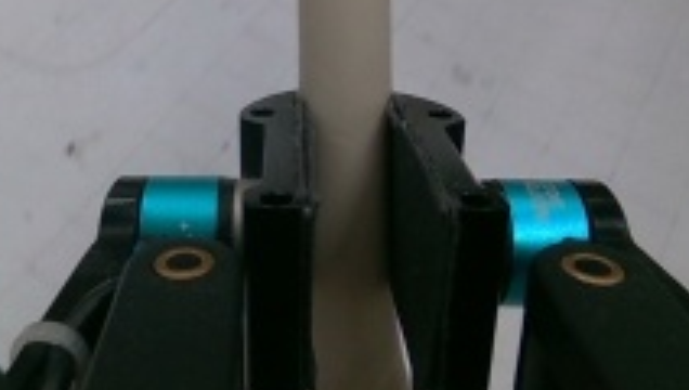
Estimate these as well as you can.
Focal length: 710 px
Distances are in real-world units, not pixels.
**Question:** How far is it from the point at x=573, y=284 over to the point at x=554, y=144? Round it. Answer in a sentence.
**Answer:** The segment joining the point at x=573, y=284 and the point at x=554, y=144 has a length of 0.21 m.

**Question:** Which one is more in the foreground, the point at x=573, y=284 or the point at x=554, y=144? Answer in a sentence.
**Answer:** Depth-wise, of the point at x=573, y=284 and the point at x=554, y=144, the nearer is the point at x=573, y=284.

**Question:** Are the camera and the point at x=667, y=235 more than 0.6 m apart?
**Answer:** no

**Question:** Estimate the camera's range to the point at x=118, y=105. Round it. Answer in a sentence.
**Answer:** The image puts the point at x=118, y=105 at a depth of 0.24 m.

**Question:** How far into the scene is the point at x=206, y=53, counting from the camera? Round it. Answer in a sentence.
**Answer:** The distance from the camera to the point at x=206, y=53 is 0.26 m.

